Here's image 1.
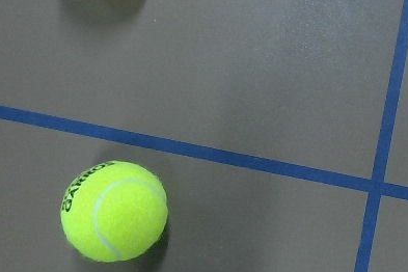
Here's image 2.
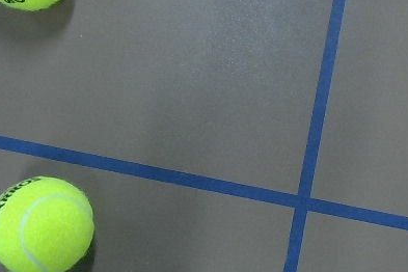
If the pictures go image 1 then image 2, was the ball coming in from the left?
no
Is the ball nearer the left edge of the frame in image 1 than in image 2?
no
